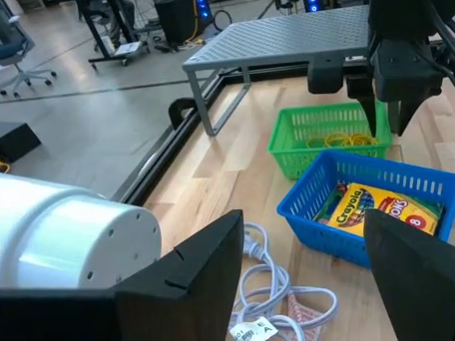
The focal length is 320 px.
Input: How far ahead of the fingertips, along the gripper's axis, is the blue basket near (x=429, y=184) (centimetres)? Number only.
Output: 20.6
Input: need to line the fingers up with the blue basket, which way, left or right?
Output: right
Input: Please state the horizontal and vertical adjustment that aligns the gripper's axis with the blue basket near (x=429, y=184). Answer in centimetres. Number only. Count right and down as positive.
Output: [14.6, 7.6]
